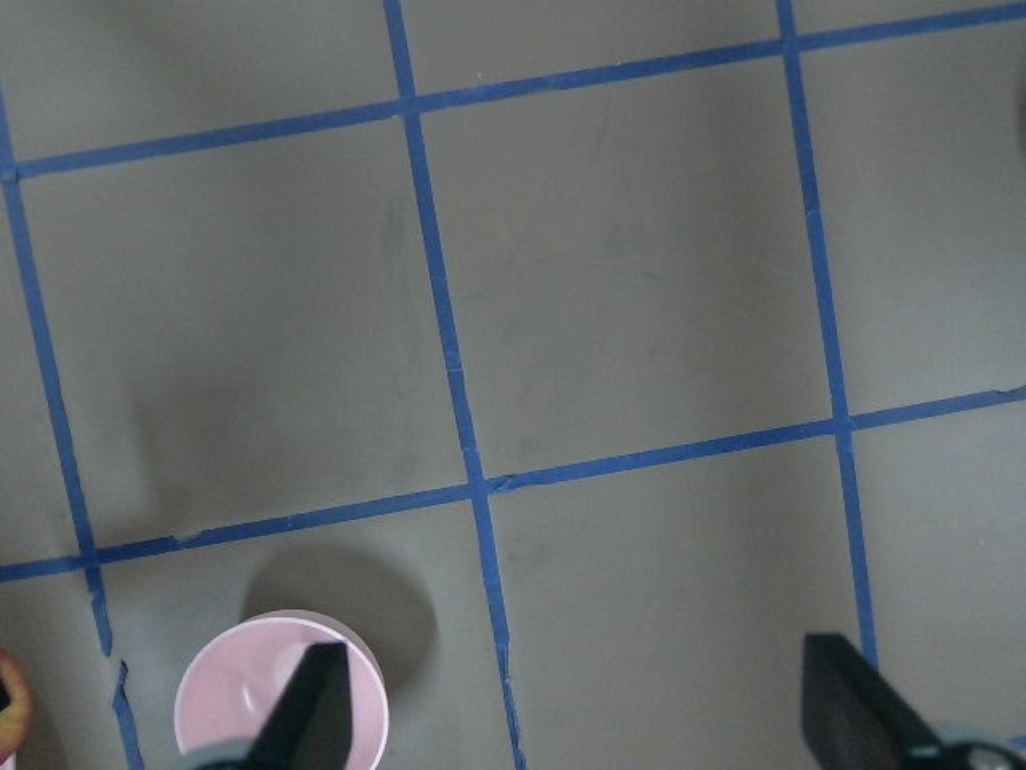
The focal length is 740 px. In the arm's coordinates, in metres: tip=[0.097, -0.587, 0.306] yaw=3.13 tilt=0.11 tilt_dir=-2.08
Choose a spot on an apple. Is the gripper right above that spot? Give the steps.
Apple: pixel (16, 717)
Going straight down, the gripper lands at: (515, 473)
Offset right in the picture ≈ -0.266 m
Offset up in the picture ≈ -0.113 m
Picture right, in the arm's axes = (cos(yaw), sin(yaw)) = (cos(3.13), sin(3.13)) = (-1.000, 0.012)
Picture up, in the arm's axes = (-sin(yaw), cos(yaw)) = (-0.012, -1.000)
Move = offset right · picture right + offset up · picture up = -0.266 · (-1.000, 0.012) + (-0.113) · (-0.012, -1.000) = (0.267, 0.110) m
Goal = tip + move = (0.097, -0.587) + (0.267, 0.110) = (0.364, -0.477) m
Length of the move = √(0.267² + 0.110²) = 0.289 m
Lined up (within 0.02 m)? 0.289 ≥ 0.02, so no
